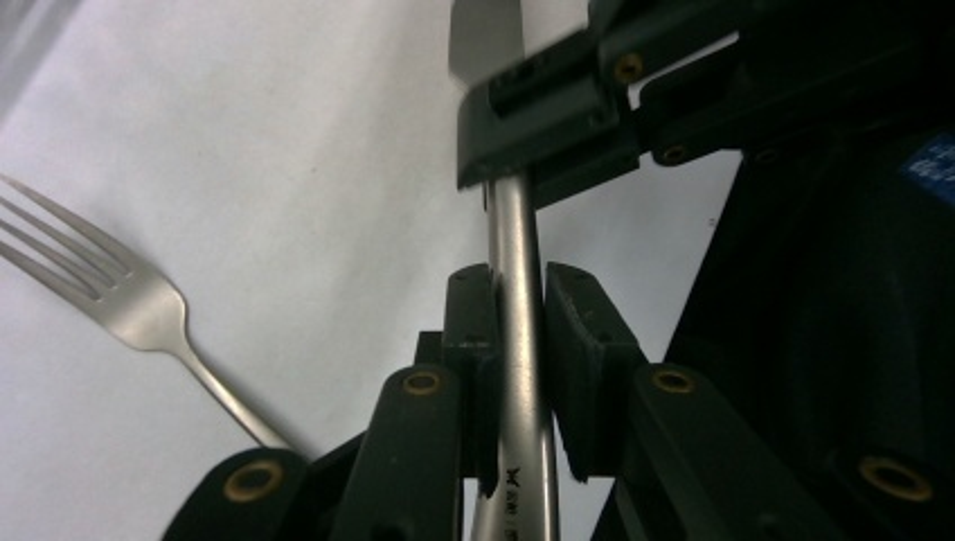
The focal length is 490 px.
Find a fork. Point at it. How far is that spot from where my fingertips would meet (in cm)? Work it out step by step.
Where the fingertips would meet: at (518, 303), depth ≈ 11.4 cm
Fork: at (120, 291), depth ≈ 15.6 cm
Forward = object depth - fingertip depth = 15.6 - 11.4 = 4.2 cm
Right of the fingertips ≈ -12.4 cm
Down from the fingertips ≈ -0.1 cm
Straight-line distance = √(forward² + right² + down²) = √(4.2² + (-12.4)² + (-0.1)²) = 13.1 cm
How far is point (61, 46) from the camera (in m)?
0.163
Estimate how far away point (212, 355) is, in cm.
15.9
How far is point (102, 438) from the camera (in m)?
0.152
